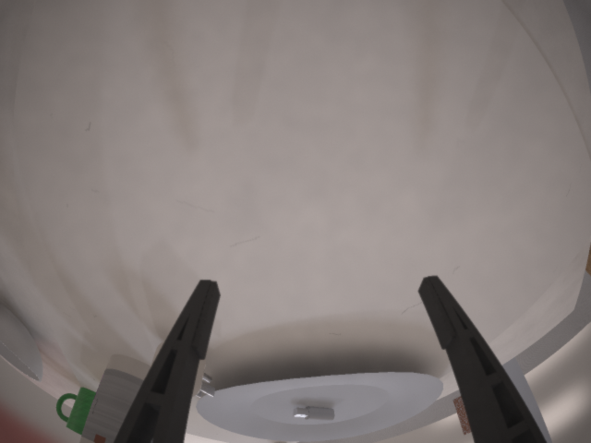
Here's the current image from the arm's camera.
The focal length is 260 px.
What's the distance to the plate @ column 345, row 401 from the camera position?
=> ~196 millimetres.
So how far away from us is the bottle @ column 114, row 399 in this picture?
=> ~129 millimetres.
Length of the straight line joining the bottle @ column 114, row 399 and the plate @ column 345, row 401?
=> ~195 millimetres.
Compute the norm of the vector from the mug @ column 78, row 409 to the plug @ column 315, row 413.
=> ~353 millimetres.
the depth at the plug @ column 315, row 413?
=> ~191 millimetres.
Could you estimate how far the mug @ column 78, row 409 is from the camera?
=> ~215 millimetres.
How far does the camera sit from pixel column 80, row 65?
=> ~61 millimetres.
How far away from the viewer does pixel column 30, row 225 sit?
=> ~96 millimetres.
